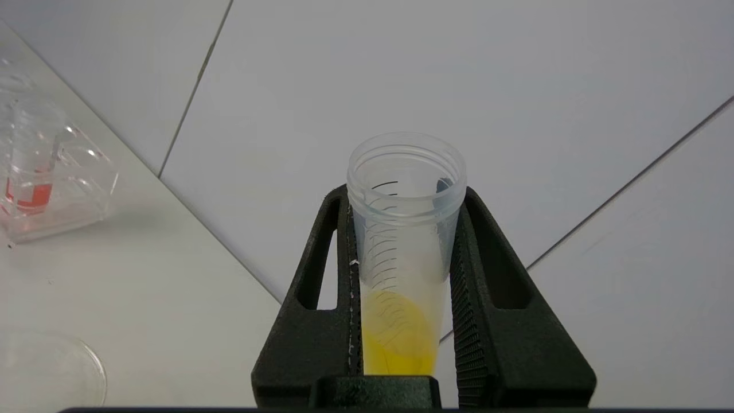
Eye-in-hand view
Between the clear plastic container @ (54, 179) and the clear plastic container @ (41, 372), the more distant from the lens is the clear plastic container @ (54, 179).
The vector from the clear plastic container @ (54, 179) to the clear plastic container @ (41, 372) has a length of 16.1 centimeters.
